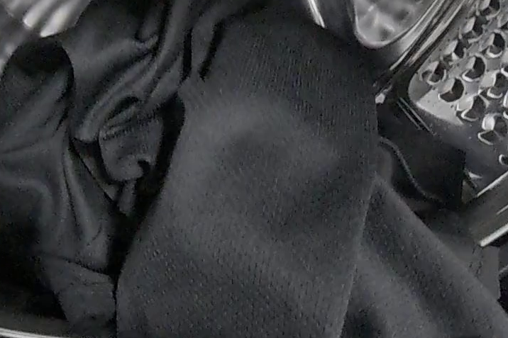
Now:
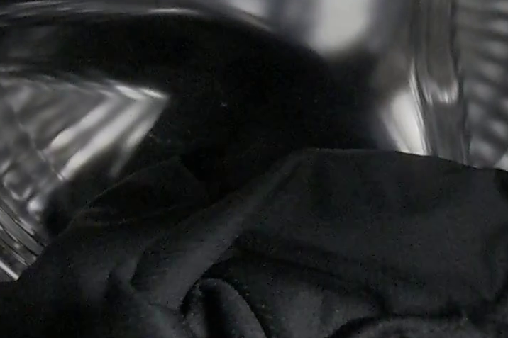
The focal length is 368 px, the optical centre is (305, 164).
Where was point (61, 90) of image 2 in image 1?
out of view
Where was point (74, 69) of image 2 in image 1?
out of view
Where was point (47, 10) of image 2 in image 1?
out of view
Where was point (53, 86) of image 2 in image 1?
out of view
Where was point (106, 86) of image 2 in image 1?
out of view
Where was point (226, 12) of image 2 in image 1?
out of view
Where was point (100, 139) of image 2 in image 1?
out of view
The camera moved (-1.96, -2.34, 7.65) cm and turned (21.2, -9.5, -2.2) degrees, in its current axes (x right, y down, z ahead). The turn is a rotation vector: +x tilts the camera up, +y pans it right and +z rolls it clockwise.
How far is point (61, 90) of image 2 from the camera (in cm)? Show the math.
Match in image 1: out of view, so can't triangulate
Depth by eye ≈ 17.0 cm
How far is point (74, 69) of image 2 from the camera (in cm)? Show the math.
Match in image 1: out of view, so can't triangulate
Depth by eye ≈ 16.3 cm
